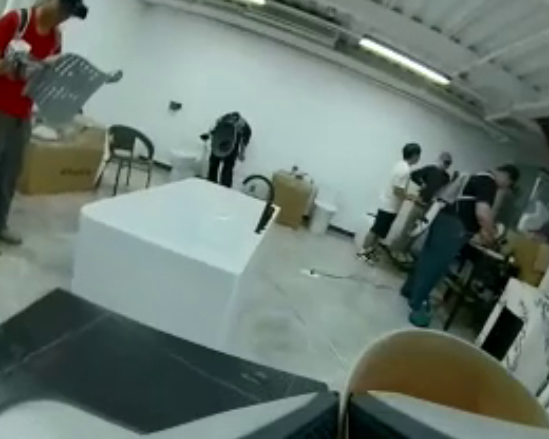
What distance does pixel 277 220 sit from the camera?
14.419ft

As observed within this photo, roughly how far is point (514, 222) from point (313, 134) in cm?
307.8

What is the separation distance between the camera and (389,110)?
4.502 meters

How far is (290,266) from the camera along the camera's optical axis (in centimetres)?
301.6

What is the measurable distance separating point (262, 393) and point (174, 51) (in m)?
5.405

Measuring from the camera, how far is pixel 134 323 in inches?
19.55

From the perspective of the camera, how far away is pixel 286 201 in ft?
14.265

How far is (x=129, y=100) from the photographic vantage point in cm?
496.6

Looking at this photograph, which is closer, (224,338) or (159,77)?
(224,338)

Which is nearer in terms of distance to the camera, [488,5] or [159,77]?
[488,5]

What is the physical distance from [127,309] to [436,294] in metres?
3.435

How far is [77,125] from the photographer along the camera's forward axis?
2784mm

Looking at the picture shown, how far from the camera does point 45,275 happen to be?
5.616ft

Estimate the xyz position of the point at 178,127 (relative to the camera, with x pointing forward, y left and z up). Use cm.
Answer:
(497.5, 152.4, 143.1)

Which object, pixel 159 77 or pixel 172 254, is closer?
pixel 172 254

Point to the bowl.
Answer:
[455, 376]

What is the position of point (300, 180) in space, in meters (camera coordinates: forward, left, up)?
(4.600, -0.372, 0.570)

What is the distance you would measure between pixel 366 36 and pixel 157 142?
11.415 ft
